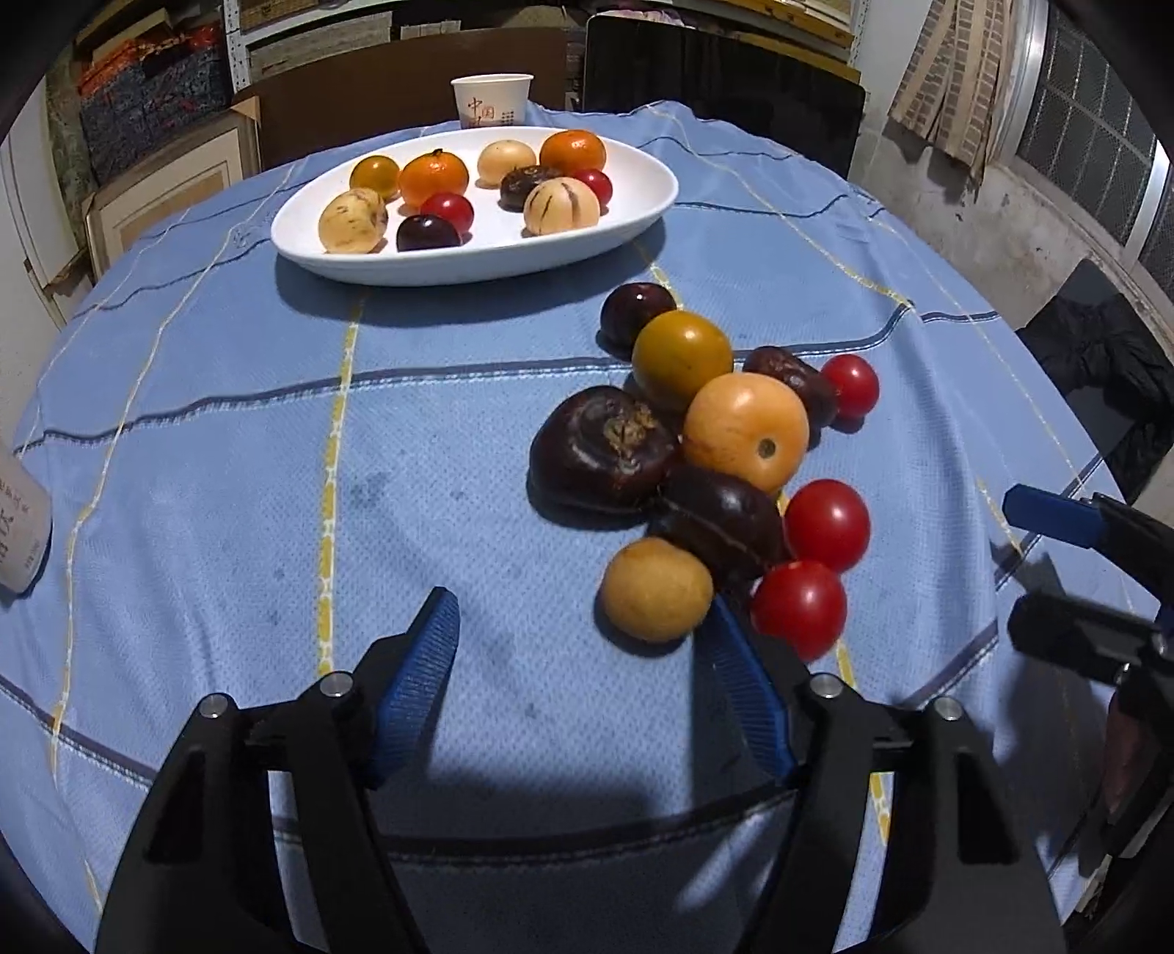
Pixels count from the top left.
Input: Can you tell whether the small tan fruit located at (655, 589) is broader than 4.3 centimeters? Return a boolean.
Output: False
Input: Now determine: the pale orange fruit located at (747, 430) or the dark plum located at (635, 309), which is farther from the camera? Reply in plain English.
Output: The more distant is the dark plum.
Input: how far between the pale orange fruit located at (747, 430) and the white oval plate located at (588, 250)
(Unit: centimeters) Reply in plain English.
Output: Close to 12.3 centimeters.
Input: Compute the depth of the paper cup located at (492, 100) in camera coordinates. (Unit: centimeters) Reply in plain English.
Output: I'd say 27.6 centimeters.
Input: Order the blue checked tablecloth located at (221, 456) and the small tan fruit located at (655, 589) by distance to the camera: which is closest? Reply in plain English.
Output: The small tan fruit sits closer.
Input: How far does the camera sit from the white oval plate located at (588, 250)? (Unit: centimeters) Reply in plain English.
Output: It's about 19.2 centimeters away.
